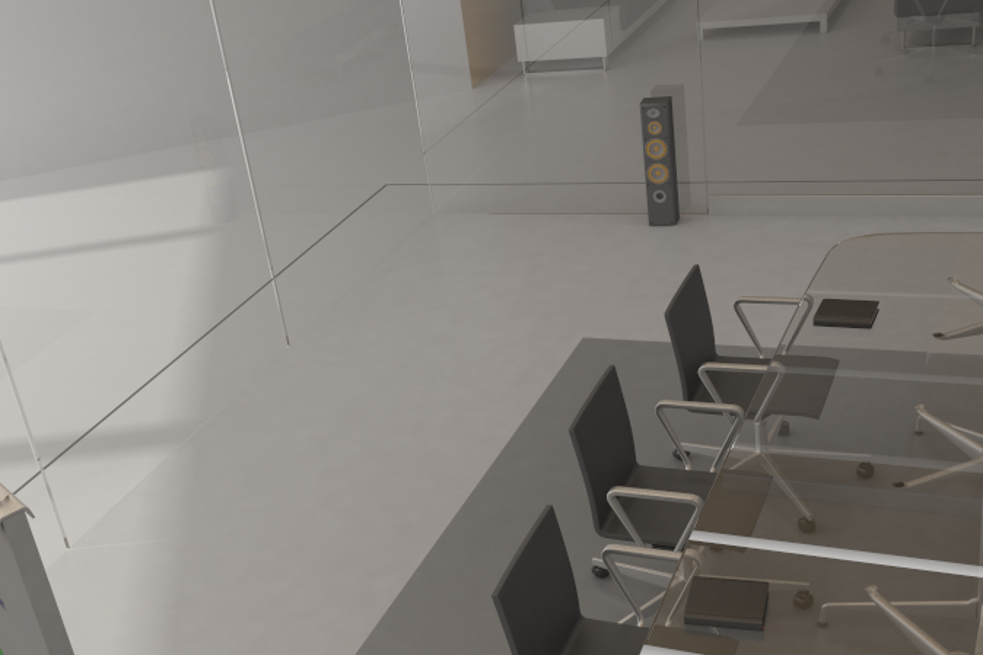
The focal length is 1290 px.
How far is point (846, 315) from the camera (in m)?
4.344
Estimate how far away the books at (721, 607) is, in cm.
316.0
